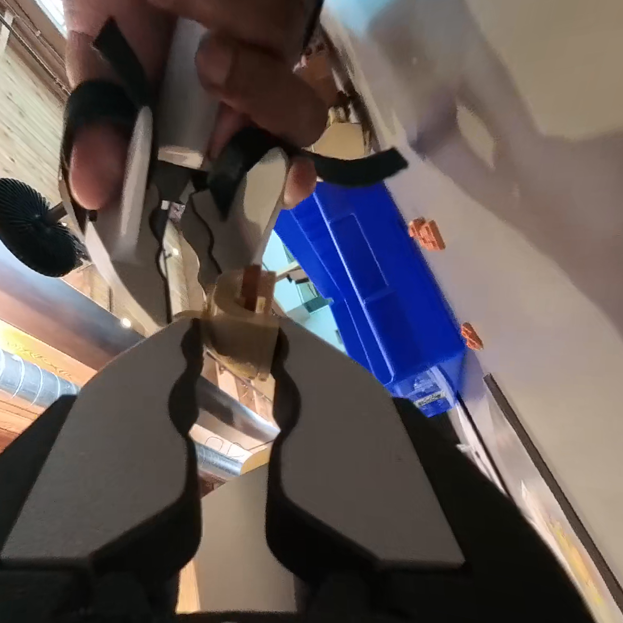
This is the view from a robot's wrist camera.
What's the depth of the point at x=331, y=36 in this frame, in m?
About 0.297 m.
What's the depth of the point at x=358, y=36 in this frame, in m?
About 0.225 m.
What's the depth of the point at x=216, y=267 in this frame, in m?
About 0.175 m.
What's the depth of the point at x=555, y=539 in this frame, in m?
About 0.278 m.
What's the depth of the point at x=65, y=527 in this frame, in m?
About 0.057 m.
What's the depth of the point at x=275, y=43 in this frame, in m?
About 0.161 m.
